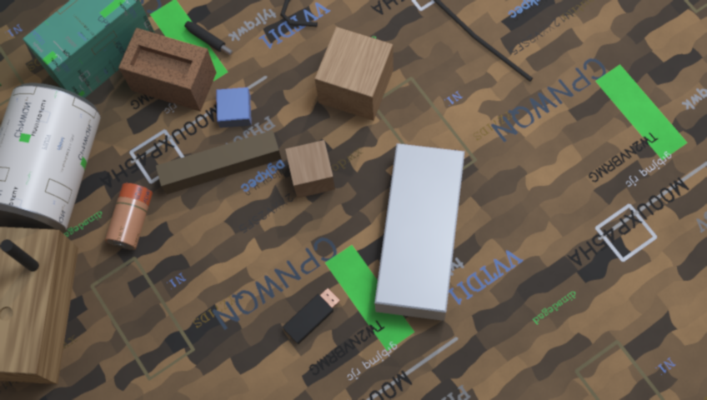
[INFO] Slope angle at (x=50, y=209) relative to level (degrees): 55 deg
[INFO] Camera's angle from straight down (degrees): 18 deg
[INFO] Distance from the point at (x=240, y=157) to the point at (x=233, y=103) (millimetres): 52 millimetres
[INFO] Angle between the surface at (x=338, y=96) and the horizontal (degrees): 90 deg
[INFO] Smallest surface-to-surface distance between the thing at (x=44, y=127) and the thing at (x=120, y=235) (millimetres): 32 millimetres
